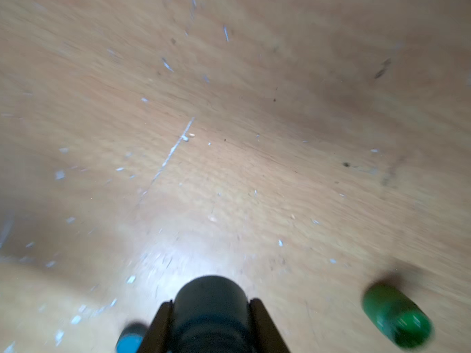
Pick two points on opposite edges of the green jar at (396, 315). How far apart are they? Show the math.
Actual size ≈ 3.1 cm
Edges: (381, 331), (411, 301)
Size in pixels = √((411 − 381)² + (331 − 301)²) = 42 px
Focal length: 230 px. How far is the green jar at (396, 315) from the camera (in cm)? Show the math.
Distance = focal length × actual size / size in pixels = 230 × 3.1 / 42 = 17.0 cm
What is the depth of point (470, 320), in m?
0.197
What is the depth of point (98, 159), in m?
0.194
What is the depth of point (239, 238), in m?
0.197
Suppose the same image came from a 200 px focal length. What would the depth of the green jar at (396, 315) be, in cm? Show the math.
Distance = focal length × actual size / size in pixels = 200 × 3.1 / 42 = 14.8 cm
